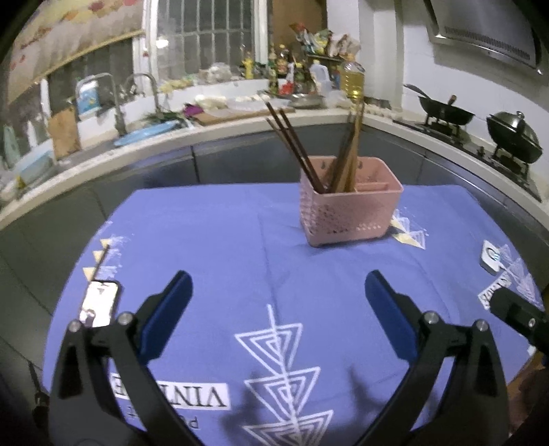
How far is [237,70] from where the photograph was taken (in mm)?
1037

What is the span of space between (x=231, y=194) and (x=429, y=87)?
51.23 inches

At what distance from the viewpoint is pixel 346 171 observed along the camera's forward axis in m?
0.340

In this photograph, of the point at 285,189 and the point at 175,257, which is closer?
the point at 175,257

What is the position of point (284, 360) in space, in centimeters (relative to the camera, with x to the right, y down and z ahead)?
(0.8, 16.7, 20.6)

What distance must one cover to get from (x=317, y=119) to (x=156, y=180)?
0.653 m

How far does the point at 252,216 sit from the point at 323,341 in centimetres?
27.1

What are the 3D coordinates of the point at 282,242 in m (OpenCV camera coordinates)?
(0.008, 0.043, 0.358)

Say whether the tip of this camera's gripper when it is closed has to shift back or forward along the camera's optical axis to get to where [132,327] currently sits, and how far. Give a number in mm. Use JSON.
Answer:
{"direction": "back", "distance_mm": 70}

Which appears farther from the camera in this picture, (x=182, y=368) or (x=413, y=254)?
(x=413, y=254)

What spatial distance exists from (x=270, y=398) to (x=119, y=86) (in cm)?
128.8

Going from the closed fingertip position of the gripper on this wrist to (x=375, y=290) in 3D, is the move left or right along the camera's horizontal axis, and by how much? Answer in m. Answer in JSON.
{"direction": "right", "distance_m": 0.050}

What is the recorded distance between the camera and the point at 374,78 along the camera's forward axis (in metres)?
1.067

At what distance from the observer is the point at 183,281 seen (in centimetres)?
9.8

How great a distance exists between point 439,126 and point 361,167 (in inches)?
30.83

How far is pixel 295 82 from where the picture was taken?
1.041 metres

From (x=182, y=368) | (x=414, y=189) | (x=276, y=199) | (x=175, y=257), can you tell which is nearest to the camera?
(x=182, y=368)

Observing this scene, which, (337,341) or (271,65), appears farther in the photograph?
(271,65)

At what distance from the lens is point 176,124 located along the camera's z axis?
0.712m

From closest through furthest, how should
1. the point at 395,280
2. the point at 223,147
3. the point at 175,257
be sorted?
the point at 395,280 < the point at 175,257 < the point at 223,147

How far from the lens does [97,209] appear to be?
539 millimetres

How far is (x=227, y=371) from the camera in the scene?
0.193 metres

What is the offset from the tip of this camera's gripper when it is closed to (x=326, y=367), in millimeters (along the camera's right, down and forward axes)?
(57, 142, 67)

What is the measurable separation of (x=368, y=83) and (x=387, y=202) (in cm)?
120.9

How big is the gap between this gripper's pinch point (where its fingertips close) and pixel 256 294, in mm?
166

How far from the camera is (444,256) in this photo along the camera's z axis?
1.041ft

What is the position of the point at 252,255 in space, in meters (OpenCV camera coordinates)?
(-0.042, 0.061, 0.335)
